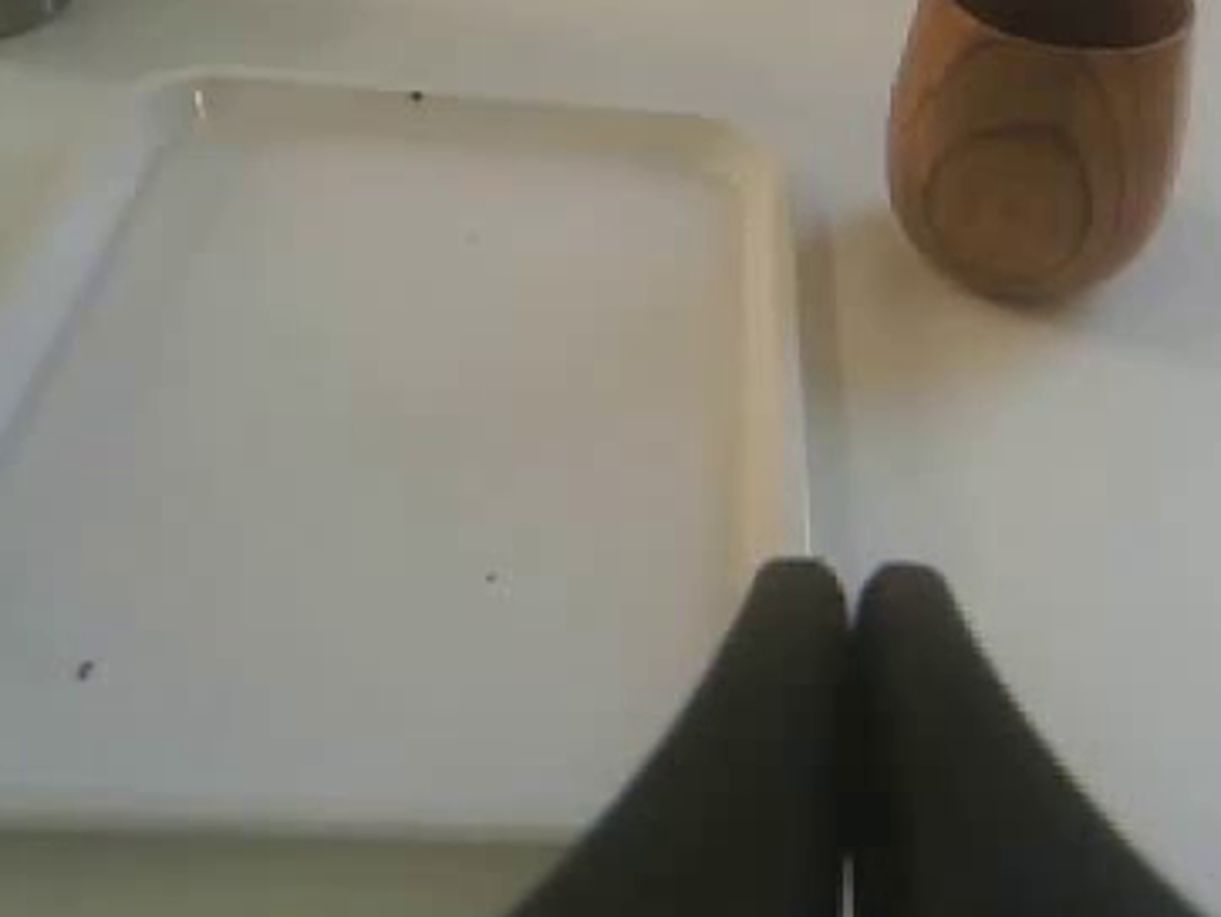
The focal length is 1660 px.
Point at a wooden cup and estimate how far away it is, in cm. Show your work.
Pixel: (1043, 82)
Edges: (896, 95), (1182, 142)
Span in the image = √((1182 - 896)² + (142 - 95)²) = 290 px
Real span ≈ 7.3 cm
Depth = focal length · real span / span in the image = 1660 · 7.3 / 290 = 41.8 cm
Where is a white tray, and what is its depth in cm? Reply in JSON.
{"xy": [345, 487], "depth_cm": 35.3}
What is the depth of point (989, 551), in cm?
35.7
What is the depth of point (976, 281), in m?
0.432
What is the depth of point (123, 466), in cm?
35.2
